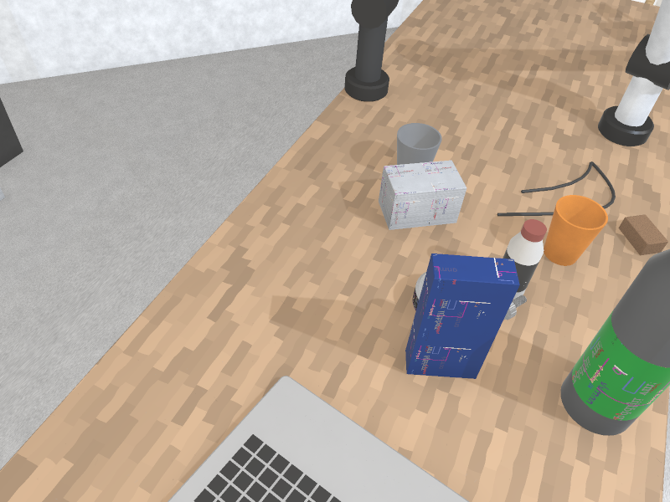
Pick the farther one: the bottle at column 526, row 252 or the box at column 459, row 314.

the bottle

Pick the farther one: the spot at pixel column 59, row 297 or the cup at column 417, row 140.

the spot at pixel column 59, row 297

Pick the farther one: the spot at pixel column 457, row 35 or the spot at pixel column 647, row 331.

the spot at pixel column 457, row 35

